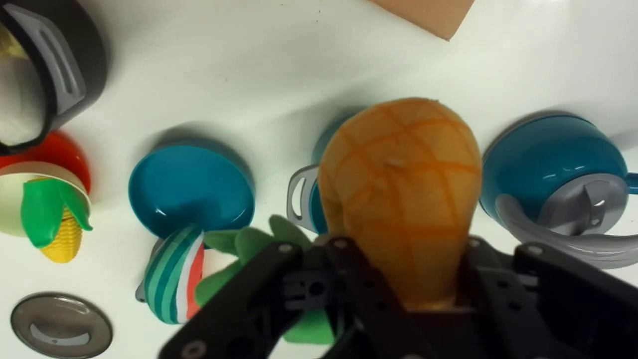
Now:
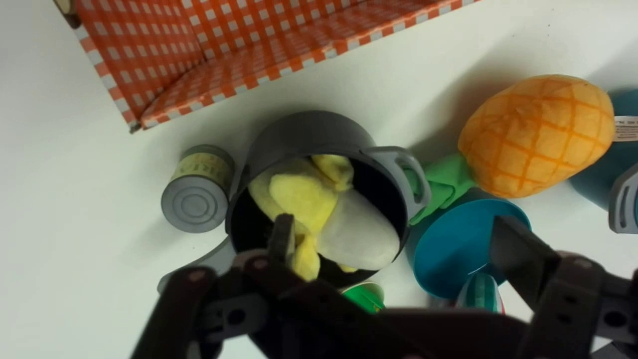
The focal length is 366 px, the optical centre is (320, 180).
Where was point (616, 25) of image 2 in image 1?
[384, 41]
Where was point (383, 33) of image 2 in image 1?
out of view
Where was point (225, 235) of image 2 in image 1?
out of view
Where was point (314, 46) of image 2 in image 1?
out of view
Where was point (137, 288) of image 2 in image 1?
out of view
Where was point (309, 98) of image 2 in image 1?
out of view
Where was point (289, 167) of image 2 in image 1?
out of view
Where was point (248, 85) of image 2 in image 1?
out of view
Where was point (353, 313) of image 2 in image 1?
on the gripper
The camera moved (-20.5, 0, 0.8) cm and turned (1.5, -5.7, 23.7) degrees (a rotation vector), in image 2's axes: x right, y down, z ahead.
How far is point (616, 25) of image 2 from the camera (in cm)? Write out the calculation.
Same point in image 1: (384, 41)
Lens distortion: small
Without the rotation = (384, 41) rotated by (-1.5, 5.7, -23.7) degrees = (360, 28)
Shift in x = 360 - 616 = -256 px
Pixels from centre = 360 - 320 = 40 px
Depth = (focal length × move right - pixels from centre × move ahead) / shift = (366 × (-20.5) - 40 × 0.8) / (-256) = (-7503 - 32) / (-256) = -7535 / (-256) = 29.4 cm
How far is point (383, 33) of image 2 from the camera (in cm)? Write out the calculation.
Same point in image 1: out of view, so can't triangulate
Depth by eye ≈ 15.9 cm
